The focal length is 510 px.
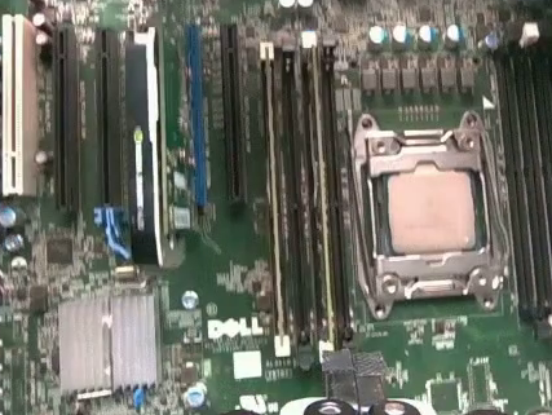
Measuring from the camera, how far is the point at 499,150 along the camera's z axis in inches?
10.27

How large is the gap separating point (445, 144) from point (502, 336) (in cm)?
10.3

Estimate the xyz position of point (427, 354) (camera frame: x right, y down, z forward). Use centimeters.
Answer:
(7.6, 7.4, 25.5)

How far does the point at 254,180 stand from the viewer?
0.260 m

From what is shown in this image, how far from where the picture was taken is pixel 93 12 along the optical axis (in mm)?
264

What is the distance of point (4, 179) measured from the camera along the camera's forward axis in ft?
0.806

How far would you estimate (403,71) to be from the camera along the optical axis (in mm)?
256

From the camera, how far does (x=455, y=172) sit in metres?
0.253

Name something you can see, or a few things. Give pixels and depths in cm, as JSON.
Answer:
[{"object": "motherboard", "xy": [232, 340], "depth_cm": 25.7}, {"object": "CPU socket", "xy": [433, 215], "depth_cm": 25.1}]

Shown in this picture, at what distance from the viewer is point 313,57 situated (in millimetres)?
248

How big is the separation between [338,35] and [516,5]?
10.0 centimetres

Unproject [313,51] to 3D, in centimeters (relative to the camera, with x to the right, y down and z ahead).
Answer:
(1.8, -7.6, 24.5)

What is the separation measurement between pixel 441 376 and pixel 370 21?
18.7 cm

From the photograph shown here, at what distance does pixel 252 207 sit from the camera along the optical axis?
25.9 centimetres

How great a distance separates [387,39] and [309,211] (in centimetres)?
10.0
